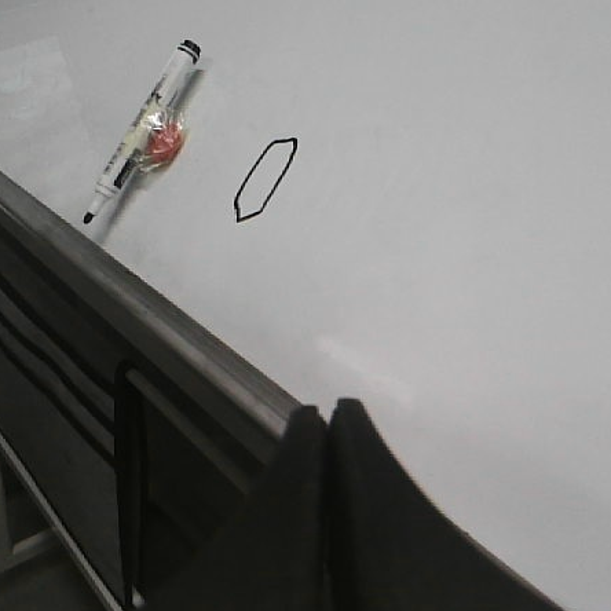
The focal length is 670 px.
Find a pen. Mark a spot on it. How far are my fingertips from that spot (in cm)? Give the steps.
Where the fingertips would meet: at (332, 453), depth ≈ 11.7 cm
Pen: at (123, 164), depth ≈ 43.6 cm
Ahead = object depth - fingertip depth = 43.6 - 11.7 = 31.9 cm
Right of the fingertips ≈ -13.4 cm
Down from the fingertips ≈ -10.0 cm
Total distance = sqrt(ahead^2 + right^2 + down^2) = sqrt(31.9^2 + (-13.4)^2 + (-10.0)^2) = 36.0 cm
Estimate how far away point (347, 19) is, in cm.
40.2
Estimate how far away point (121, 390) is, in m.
0.54
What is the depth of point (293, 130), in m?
0.39
